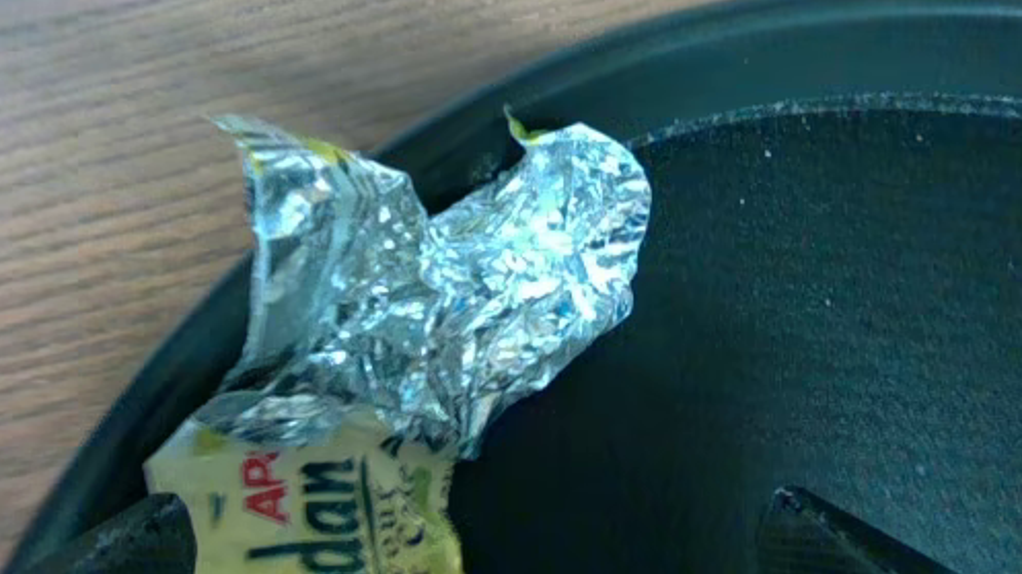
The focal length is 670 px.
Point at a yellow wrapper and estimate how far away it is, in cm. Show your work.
Location: (330, 570)
Edge pixels: (198, 541), (457, 541)
Size in pixels = 457 − 198 = 259 px
Physical size ≈ 3.9 cm
Distance from the camera = focal length × physical size / size in pixels = 670 × 3.9 / 259 = 10.1 cm
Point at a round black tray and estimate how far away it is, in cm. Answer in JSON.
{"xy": [868, 350], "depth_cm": 13.3}
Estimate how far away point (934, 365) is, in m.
0.131
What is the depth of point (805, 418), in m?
0.129
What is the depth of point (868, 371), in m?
0.131
